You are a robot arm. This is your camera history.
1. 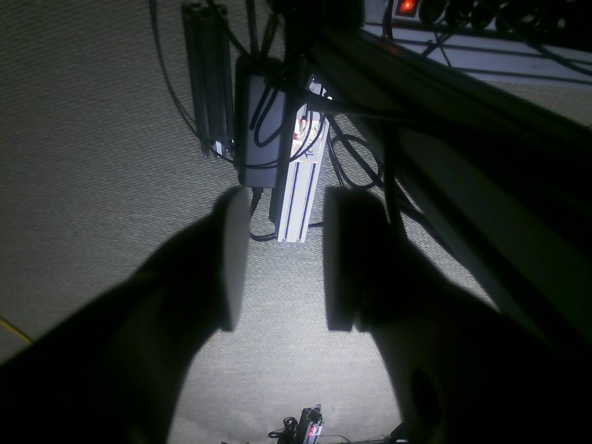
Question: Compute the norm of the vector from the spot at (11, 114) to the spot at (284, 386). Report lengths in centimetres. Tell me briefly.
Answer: Looks like 102.4 centimeters.

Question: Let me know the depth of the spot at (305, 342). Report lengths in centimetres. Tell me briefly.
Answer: Close to 99.6 centimeters.

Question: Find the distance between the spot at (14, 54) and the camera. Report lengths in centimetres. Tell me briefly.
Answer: Estimated at 55.5 centimeters.

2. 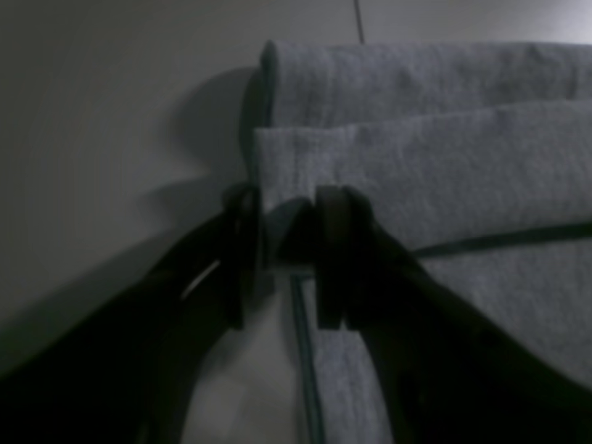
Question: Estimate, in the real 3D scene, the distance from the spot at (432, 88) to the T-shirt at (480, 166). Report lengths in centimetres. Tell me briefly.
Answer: I'd say 3.5 centimeters.

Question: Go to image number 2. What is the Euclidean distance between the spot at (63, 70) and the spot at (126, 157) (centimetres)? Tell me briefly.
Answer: Approximately 3.6 centimeters.

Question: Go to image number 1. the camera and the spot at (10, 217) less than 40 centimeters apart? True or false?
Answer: False.

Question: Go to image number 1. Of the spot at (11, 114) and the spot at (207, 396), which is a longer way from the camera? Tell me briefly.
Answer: It would be the spot at (207, 396).

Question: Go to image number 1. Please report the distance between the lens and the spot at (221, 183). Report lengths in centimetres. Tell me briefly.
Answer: 72.1 centimeters.

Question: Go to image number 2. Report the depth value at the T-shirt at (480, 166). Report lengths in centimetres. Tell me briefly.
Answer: Roughly 12.8 centimeters from the viewpoint.

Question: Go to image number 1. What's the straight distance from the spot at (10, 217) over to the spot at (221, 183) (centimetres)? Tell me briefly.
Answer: The distance is about 46.5 centimeters.

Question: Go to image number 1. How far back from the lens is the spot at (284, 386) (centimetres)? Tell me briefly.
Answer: Depth: 111.6 centimeters.

